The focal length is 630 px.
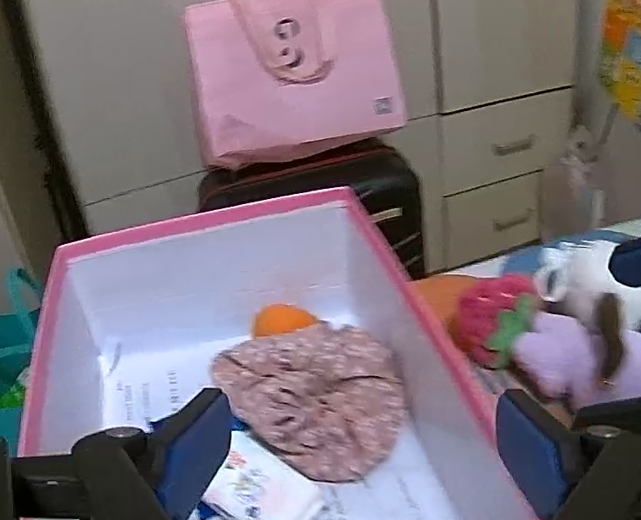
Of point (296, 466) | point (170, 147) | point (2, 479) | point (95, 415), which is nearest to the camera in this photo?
point (2, 479)

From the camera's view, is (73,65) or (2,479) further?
(73,65)

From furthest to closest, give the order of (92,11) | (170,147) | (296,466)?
(170,147) → (92,11) → (296,466)

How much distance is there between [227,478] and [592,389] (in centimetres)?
22.2

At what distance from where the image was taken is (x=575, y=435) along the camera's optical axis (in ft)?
0.363

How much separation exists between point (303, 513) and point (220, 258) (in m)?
0.189

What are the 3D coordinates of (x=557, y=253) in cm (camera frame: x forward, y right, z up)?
(43.1, 16.9, 0.5)

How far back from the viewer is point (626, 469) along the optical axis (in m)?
0.087

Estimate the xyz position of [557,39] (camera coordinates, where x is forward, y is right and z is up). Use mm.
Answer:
(1213, 495, 467)

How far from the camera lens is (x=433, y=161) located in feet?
4.161

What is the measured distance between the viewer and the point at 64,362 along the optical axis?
1.176ft

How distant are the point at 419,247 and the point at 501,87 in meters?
0.429

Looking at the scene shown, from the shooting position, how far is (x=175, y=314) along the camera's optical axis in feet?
1.473

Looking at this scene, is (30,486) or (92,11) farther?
(92,11)

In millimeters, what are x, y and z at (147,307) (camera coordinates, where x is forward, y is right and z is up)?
(442, -124, -34)

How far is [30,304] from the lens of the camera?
1.082 metres

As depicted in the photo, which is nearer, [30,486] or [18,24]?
[30,486]

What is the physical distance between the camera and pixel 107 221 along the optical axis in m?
1.105

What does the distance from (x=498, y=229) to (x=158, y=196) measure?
2.506 ft

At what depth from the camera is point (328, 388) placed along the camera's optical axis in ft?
1.201

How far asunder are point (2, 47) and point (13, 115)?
14.6 centimetres

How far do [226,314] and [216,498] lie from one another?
16.4 centimetres

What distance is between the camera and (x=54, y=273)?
38.1cm
